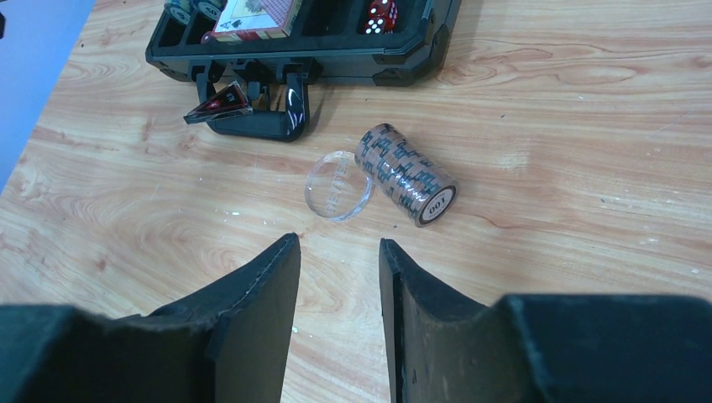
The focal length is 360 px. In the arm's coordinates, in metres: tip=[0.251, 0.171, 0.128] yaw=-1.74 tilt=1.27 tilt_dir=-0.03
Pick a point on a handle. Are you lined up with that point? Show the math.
Handle: pixel (270, 125)
Where the gripper would land if lowered vertically: (417, 279)
Error right in the image ≈ -0.117 m
Error up in the image ≈ 0.139 m
Image right, in the arm's axes = (cos(yaw), sin(yaw)) = (cos(-1.74), sin(-1.74)) = (-0.168, -0.986)
Image up, in the arm's axes = (-sin(yaw), cos(yaw)) = (0.986, -0.168)
Move = error right * image right + error up * image up = -0.117 * (-0.168, -0.986) + 0.139 * (0.986, -0.168) = (0.157, 0.092) m
Target = tip + move = (0.251, 0.171) + (0.157, 0.092) = (0.408, 0.263) m
Length of the move = sqrt(0.157^2 + 0.092^2) = 0.182 m
Lined up (within 0.02 m)? 0.182 >= 0.02, so no
